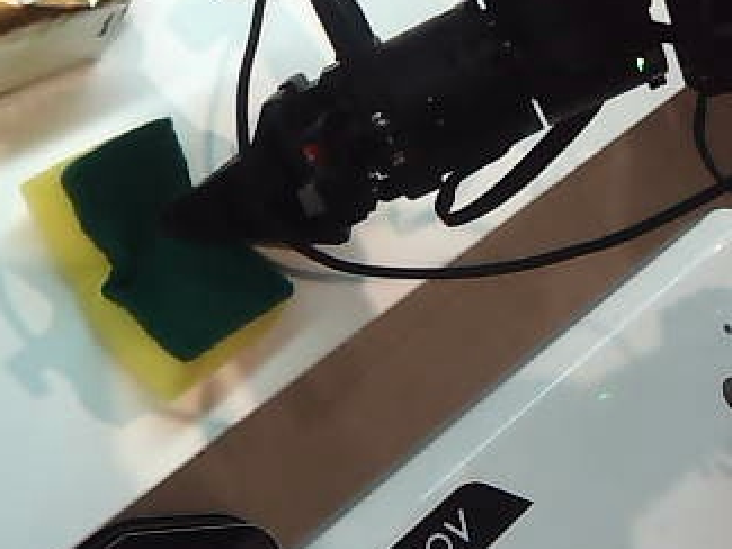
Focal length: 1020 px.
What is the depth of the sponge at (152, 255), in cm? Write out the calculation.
Physical size ~ 10.4 cm
Edges: (79, 155), (228, 358)
Size in pixels = sqrt((228 - 79)**2 + (358 - 155)**2) = 252 px
Distance from the camera = focal length * physical size / size in pixels = 1020 * 10.4 / 252 = 42.1 cm
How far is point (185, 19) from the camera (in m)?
0.48
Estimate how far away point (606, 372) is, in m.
0.52
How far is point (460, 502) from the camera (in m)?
0.45
